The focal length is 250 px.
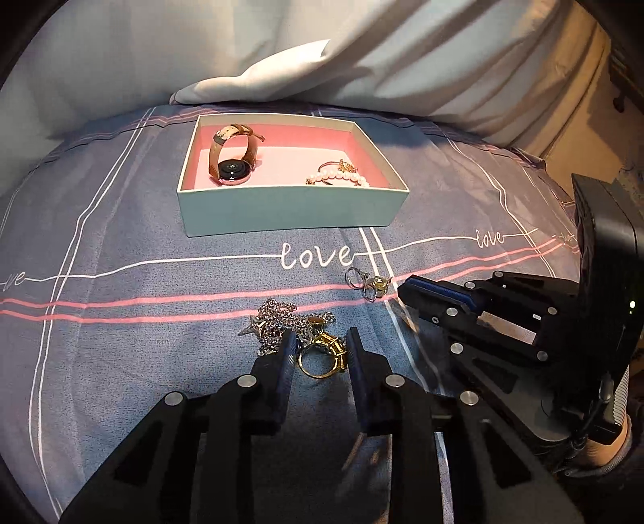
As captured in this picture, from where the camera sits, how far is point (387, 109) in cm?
38.4

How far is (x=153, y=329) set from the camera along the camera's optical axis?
0.446 feet

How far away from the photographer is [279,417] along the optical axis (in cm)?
6.3

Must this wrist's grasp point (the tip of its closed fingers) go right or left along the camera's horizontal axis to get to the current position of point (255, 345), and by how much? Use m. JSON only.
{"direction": "left", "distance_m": 0.042}

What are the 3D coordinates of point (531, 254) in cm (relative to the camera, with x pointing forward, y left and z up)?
(27.6, -31.9, 2.5)

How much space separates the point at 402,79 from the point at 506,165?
1.264 feet

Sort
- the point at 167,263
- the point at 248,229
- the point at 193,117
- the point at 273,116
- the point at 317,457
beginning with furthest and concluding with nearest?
the point at 193,117 > the point at 273,116 > the point at 248,229 > the point at 167,263 > the point at 317,457

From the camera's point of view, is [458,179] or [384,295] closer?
[384,295]

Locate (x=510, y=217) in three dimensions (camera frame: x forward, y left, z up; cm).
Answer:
(32.2, -32.1, 9.1)

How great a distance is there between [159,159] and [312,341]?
11.25 inches

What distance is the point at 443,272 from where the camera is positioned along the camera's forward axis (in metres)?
0.22

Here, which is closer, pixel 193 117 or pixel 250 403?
pixel 250 403

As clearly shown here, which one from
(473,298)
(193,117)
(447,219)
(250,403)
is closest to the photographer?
(250,403)

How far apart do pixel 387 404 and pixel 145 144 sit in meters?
0.41

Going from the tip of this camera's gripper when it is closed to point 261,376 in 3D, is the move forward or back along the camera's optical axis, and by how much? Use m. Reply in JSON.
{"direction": "back", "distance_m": 0.051}

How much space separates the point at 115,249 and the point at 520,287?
321mm

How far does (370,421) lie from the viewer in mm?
62

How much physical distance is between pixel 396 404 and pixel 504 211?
411 mm

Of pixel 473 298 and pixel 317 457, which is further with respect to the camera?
pixel 473 298

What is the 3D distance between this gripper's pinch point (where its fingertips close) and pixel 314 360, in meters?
0.03

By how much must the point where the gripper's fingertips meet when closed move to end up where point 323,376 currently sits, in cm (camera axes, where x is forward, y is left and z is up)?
(1.4, -0.1, -3.1)

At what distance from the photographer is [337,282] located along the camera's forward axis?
0.19m

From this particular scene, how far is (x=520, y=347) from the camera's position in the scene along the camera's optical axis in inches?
3.49

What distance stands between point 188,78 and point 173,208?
31.8 cm

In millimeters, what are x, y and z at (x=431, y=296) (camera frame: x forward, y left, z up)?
(150, -71, -16)

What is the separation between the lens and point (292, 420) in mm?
123

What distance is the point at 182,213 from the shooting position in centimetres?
16.1
